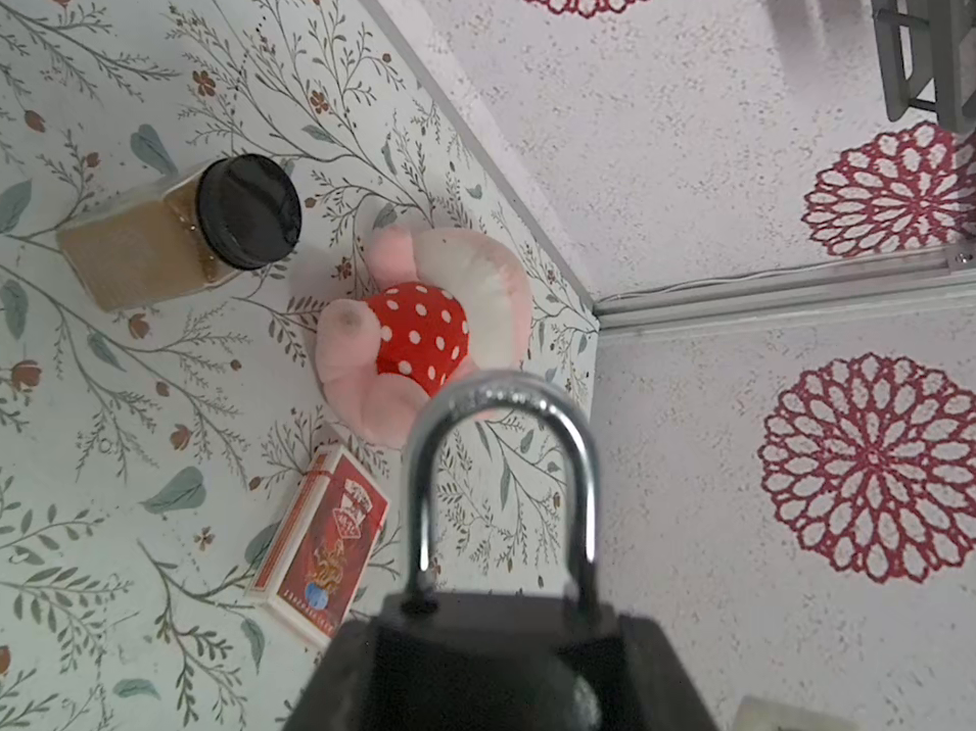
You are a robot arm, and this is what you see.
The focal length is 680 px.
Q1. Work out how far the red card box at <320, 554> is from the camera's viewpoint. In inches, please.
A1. about 15.2 inches

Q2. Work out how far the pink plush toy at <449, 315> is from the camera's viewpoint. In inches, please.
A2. about 17.6 inches

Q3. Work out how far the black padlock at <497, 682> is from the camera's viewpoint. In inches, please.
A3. about 3.2 inches

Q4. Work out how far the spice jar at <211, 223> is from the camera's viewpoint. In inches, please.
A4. about 10.3 inches

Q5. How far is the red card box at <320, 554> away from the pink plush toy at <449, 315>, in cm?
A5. about 15.2 centimetres

